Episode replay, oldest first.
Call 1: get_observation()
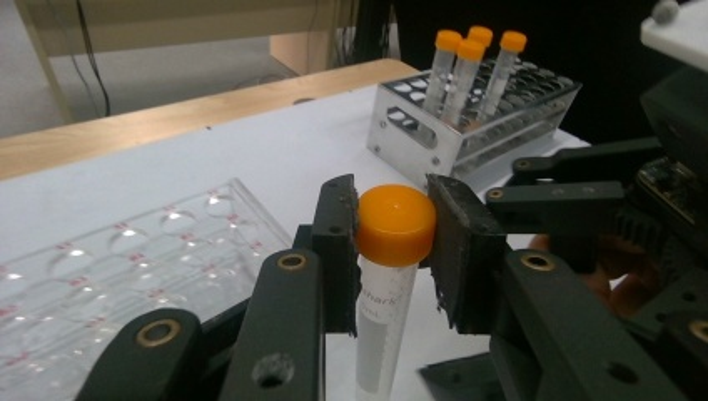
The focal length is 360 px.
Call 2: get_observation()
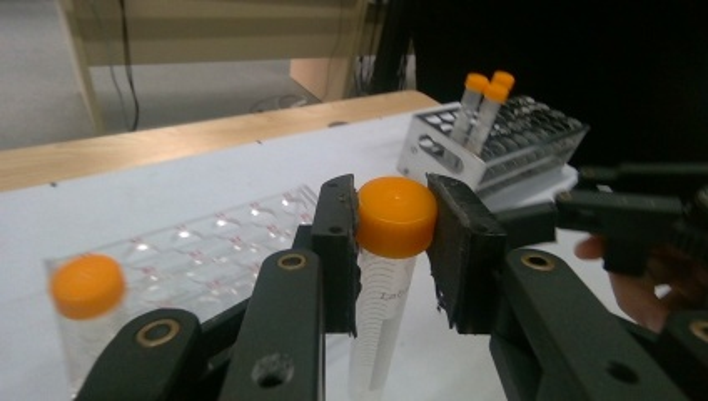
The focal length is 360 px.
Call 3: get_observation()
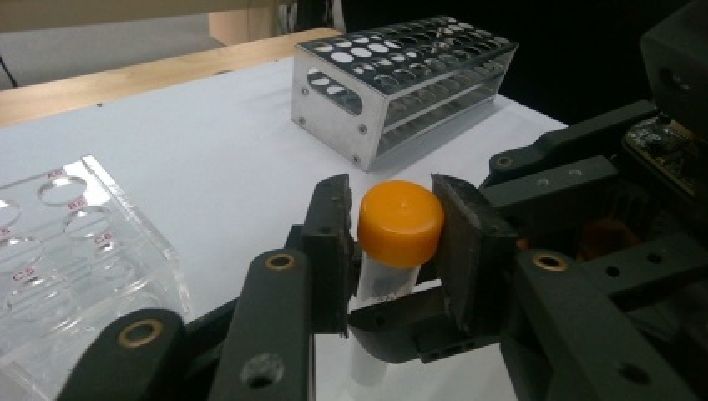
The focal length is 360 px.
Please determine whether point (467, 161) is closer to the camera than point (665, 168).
no
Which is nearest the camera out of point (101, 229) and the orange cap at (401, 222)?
the orange cap at (401, 222)
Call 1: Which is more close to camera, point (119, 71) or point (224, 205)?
point (224, 205)
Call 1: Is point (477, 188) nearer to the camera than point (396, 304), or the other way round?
point (396, 304)
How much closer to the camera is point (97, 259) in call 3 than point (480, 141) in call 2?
0.247 m
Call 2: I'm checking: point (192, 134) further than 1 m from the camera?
no
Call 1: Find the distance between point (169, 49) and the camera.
approximately 2.149 m
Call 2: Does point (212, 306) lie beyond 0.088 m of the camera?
yes
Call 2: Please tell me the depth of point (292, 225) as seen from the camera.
approximately 0.234 m
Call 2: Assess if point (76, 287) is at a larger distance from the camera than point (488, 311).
yes
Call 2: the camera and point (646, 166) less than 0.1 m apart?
no
